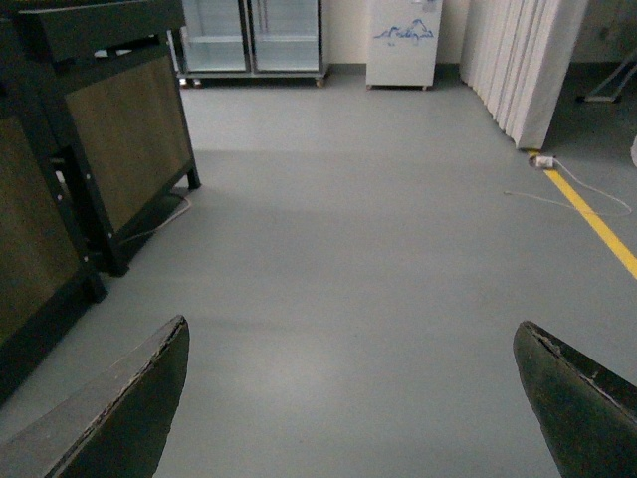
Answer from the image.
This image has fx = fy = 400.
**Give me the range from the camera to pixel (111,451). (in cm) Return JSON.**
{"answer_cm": 6.9}

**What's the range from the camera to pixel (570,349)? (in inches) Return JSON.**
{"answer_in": 3.4}

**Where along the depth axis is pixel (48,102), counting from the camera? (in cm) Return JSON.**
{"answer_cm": 94.5}

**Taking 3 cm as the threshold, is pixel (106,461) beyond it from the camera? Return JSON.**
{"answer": true}

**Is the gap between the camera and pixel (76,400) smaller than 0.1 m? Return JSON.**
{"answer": true}

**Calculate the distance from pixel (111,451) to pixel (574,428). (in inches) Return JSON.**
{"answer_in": 3.5}

